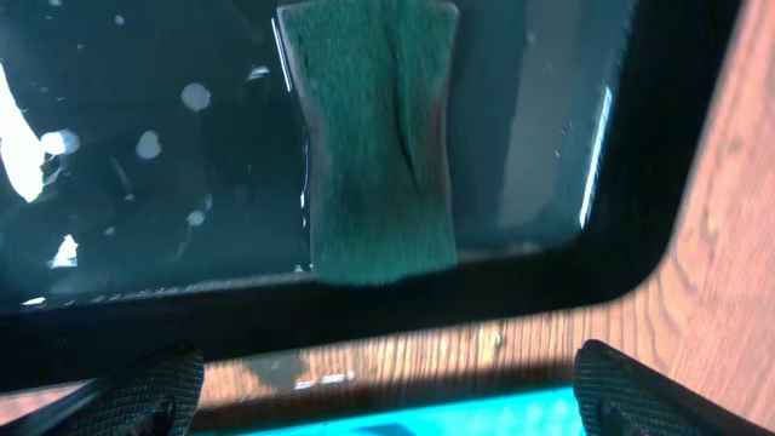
Lining up with the green sponge — what's the left/right and up/down move for the gripper (inches)? Reply in plain English.

About 0.2 inches left and 2.6 inches up.

tcp to the green sponge along the approach axis, how far
Use inches. Reply in plain English.

2.1 inches ahead.

